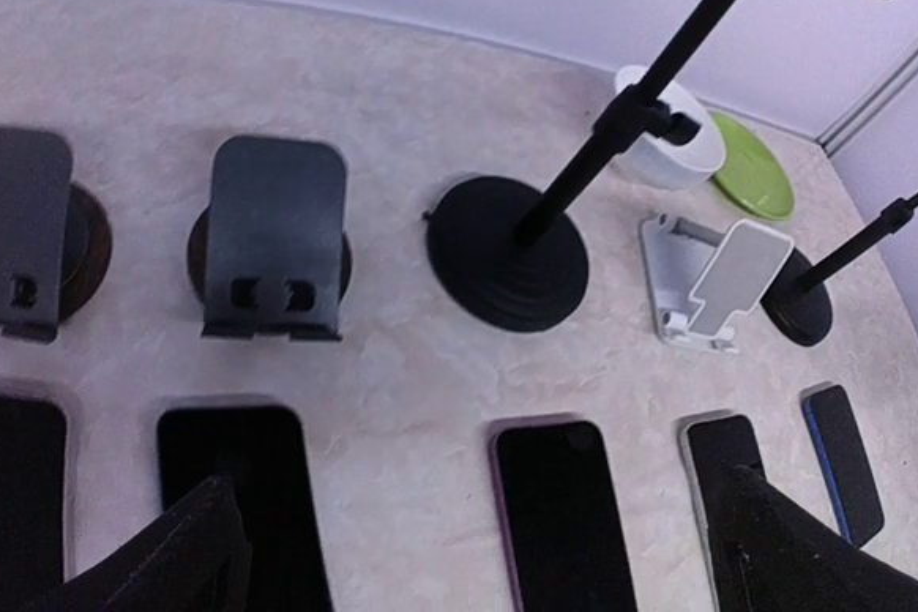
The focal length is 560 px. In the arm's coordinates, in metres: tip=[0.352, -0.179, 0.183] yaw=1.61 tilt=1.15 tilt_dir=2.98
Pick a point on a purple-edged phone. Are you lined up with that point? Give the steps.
Purple-edged phone: pixel (570, 516)
Going straight down, the gripper lands at: (326, 559)
Gap right in the image ≈ 0.127 m
Gap up in the image ≈ 0.026 m
Image right, in the arm's axes = (cos(yaw), sin(yaw)) = (cos(1.61), sin(1.61)) = (-0.039, 0.999)
Image up, in the arm's axes = (-sin(yaw), cos(yaw)) = (-0.999, -0.039)
Move = gap right × image right + gap up × image up = 0.127 × (-0.039, 0.999) + 0.026 × (-0.999, -0.039) = (-0.031, 0.126) m
Goal = tip + move = (0.352, -0.179) + (-0.031, 0.126) = (0.321, -0.053) m
Distance to move = √((-0.031)² + 0.126²) = 0.130 m
Lined up (within 0.02 m)? 0.130 ≥ 0.02, so no
